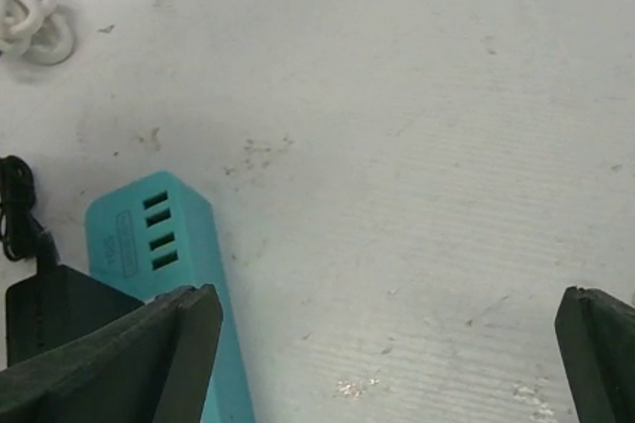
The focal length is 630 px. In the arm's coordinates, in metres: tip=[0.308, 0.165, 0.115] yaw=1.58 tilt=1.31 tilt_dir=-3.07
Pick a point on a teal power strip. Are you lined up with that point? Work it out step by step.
Teal power strip: at (150, 226)
Spot straight below the gripper: (460, 383)
Error right in the image ≈ -0.131 m
Error up in the image ≈ 0.069 m
Image right, in the arm's axes = (cos(yaw), sin(yaw)) = (cos(1.58), sin(1.58)) = (-0.009, 1.000)
Image up, in the arm's axes = (-sin(yaw), cos(yaw)) = (-1.000, -0.009)
Move = error right * image right + error up * image up = -0.131 * (-0.009, 1.000) + 0.069 * (-1.000, -0.009) = (-0.068, -0.132) m
Goal = tip + move = (0.308, 0.165) + (-0.068, -0.132) = (0.240, 0.033) m
Distance to move = sqrt((-0.068)^2 + (-0.132)^2) = 0.148 m
Lined up (within 0.02 m)? 0.148 >= 0.02, so no
